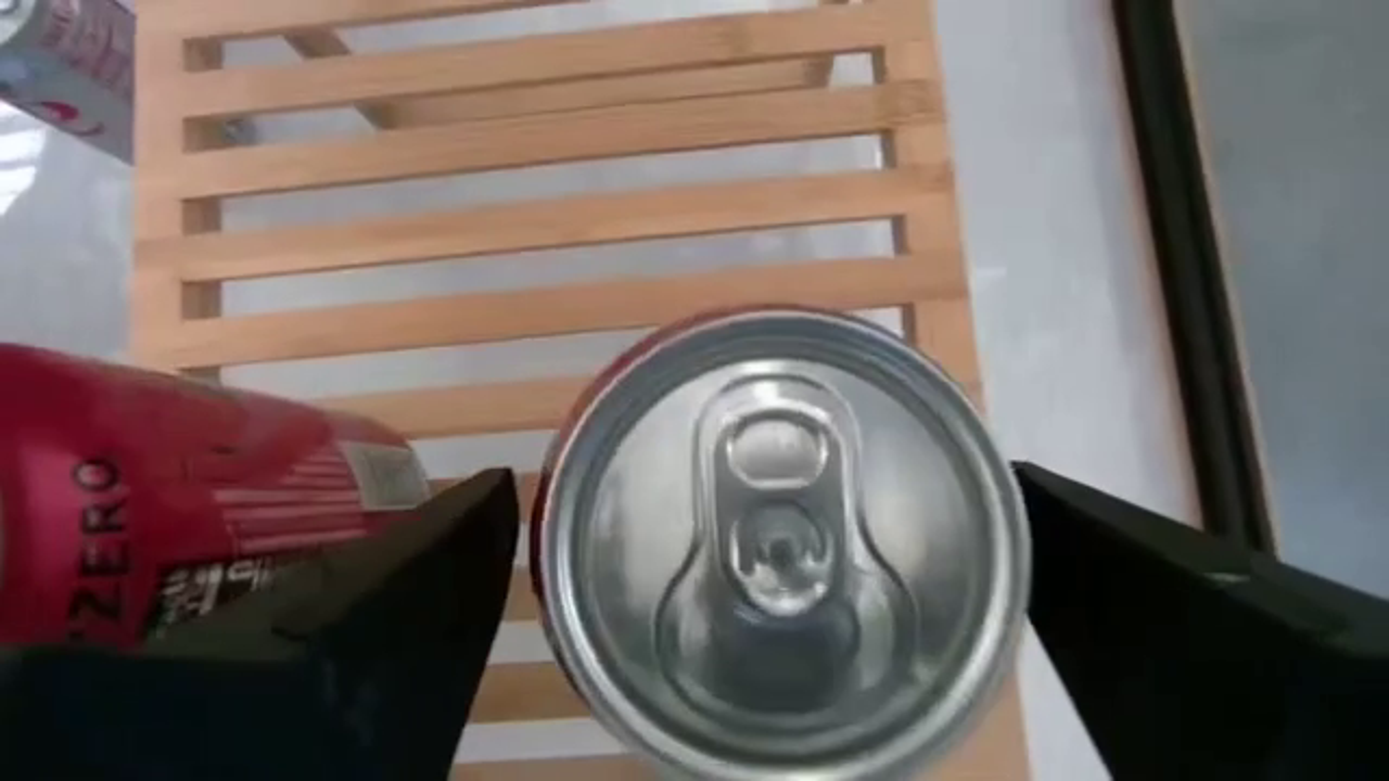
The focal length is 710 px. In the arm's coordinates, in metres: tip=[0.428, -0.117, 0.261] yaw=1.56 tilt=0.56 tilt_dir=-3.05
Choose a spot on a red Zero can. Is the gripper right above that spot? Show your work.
Red Zero can: at (181, 480)
Where the gripper would land: (761, 513)
Gap right in the picture ≈ -0.088 m
Gap up in the picture ≈ 0.004 m
Picture right, in the arm's axes = (cos(yaw), sin(yaw)) = (cos(1.56), sin(1.56)) = (0.011, 1.000)
Picture up, in the arm's axes = (-sin(yaw), cos(yaw)) = (-1.000, 0.011)
Move = gap right · picture right + gap up · picture up = -0.088 · (0.011, 1.000) + 0.004 · (-1.000, 0.011) = (-0.005, -0.088) m
Goal = tip + move = (0.428, -0.117) + (-0.005, -0.088) = (0.423, -0.205) m
Distance to move = √((-0.005)² + (-0.088)²) = 0.088 m
Lined up (within 0.02 m)? 0.088 ≥ 0.02, so no
